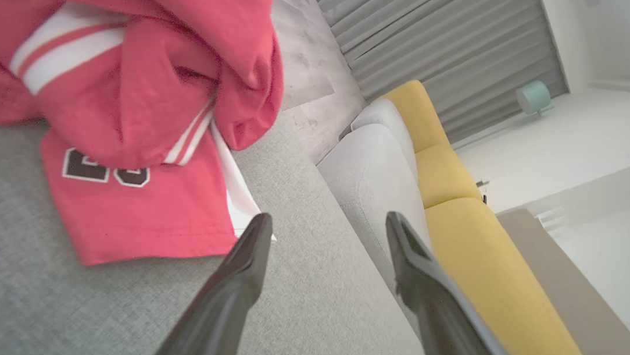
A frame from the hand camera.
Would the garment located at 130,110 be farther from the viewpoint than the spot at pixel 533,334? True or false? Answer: False.
